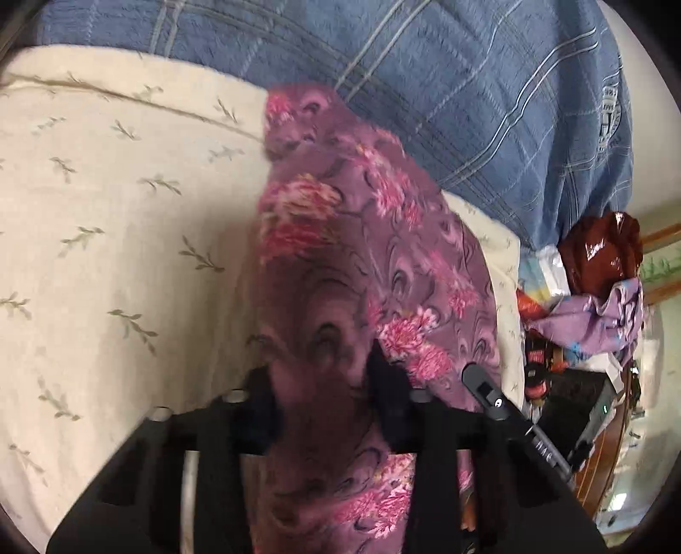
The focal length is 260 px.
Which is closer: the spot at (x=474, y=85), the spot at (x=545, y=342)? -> the spot at (x=474, y=85)
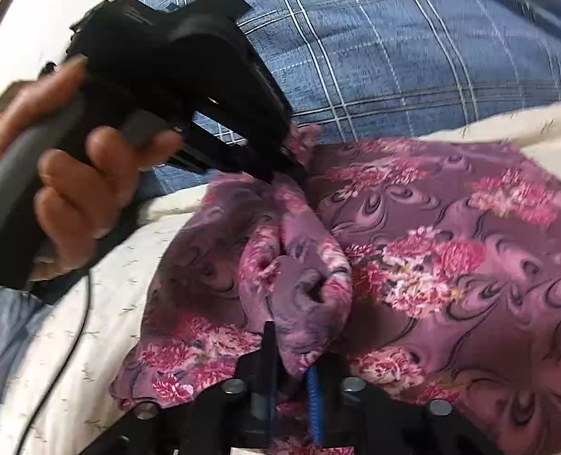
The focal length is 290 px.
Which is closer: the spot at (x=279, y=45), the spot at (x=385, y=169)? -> the spot at (x=385, y=169)
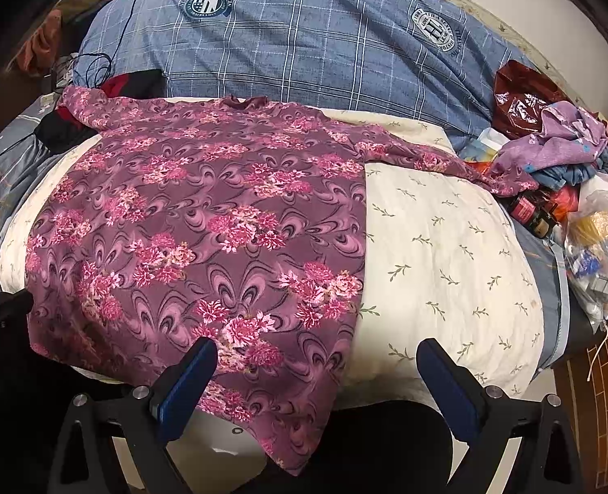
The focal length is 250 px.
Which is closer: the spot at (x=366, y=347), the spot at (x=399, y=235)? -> the spot at (x=366, y=347)
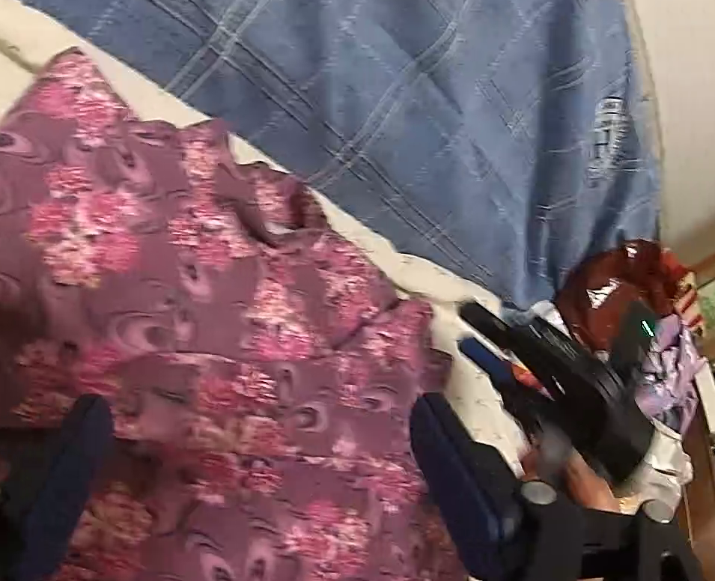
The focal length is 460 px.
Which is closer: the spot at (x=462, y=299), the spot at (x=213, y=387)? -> the spot at (x=213, y=387)
